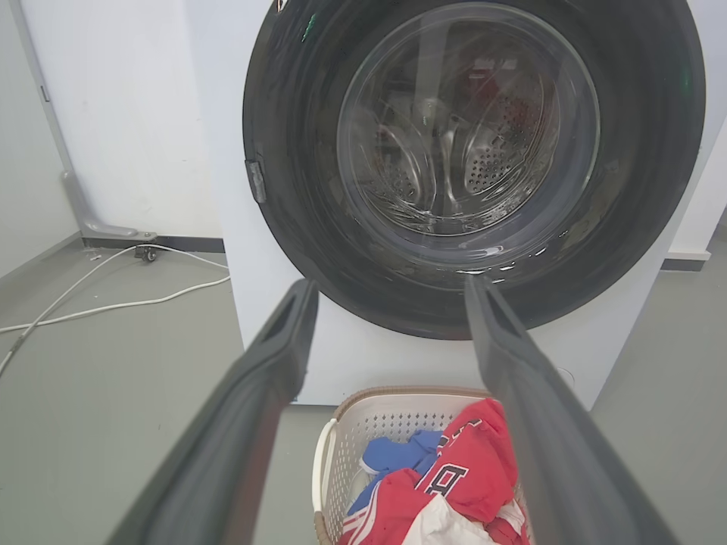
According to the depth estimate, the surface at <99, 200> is 118.7 cm from the camera.
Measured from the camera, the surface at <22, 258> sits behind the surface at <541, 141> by 59.1 cm.
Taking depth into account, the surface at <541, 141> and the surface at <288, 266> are 37.6 cm apart.
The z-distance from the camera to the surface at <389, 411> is 57.2 cm.
